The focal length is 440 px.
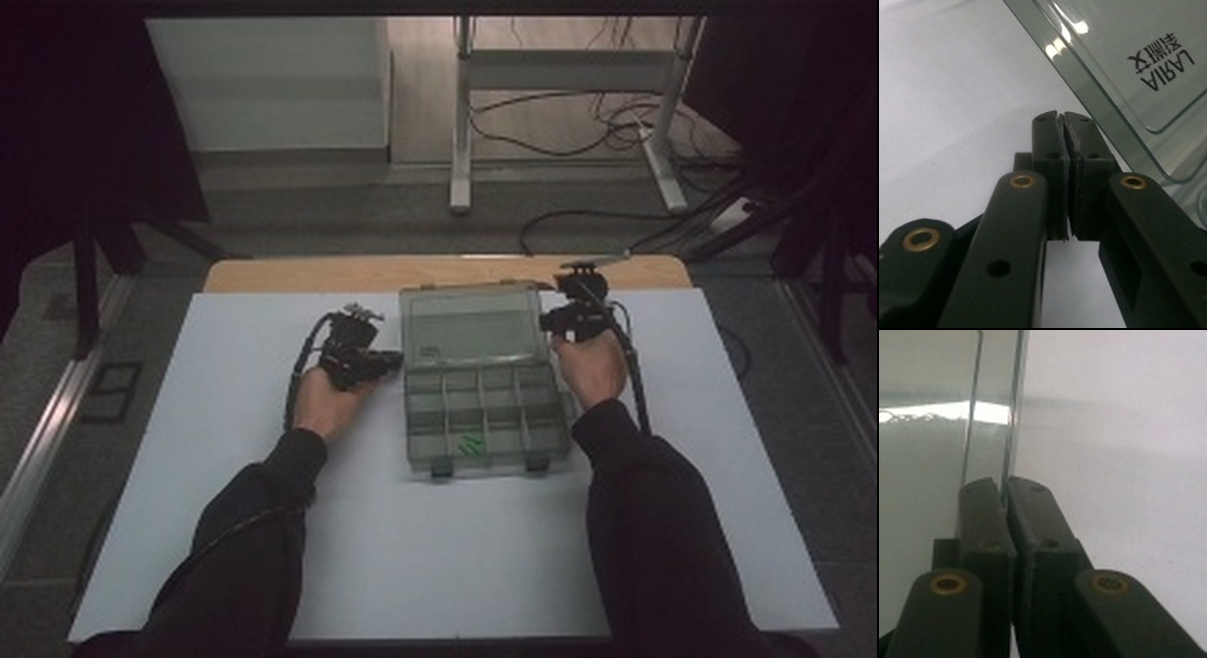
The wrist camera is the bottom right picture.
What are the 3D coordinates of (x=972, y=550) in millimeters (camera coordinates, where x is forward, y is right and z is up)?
(78, -13, -10)

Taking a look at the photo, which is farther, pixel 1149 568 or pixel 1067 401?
pixel 1067 401

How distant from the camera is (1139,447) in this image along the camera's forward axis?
0.537 ft

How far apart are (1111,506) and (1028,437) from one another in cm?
4.0

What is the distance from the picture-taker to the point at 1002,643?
0.252 ft

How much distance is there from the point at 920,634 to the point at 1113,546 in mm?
101

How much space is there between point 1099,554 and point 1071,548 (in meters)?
0.072

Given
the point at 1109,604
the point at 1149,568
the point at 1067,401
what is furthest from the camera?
the point at 1067,401

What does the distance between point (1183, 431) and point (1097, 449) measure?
30 mm

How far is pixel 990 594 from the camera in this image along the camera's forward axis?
7.7 cm

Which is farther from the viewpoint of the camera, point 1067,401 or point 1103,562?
point 1067,401

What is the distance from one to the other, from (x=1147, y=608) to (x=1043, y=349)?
136mm

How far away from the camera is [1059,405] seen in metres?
0.171

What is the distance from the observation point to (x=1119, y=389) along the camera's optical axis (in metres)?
0.173

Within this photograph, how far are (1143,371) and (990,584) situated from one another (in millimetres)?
125

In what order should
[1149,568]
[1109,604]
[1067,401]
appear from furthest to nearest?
[1067,401]
[1149,568]
[1109,604]

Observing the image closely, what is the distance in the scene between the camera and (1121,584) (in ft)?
0.249

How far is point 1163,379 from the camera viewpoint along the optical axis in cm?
17.3

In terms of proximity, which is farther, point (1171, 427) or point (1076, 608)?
point (1171, 427)

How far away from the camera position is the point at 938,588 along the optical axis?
7.0 cm

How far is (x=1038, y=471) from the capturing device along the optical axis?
0.162m

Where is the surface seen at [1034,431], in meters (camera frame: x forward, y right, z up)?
(0.168, -0.004, 0.024)

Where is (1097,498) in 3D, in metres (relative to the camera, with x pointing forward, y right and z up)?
(0.158, 0.018, -0.001)
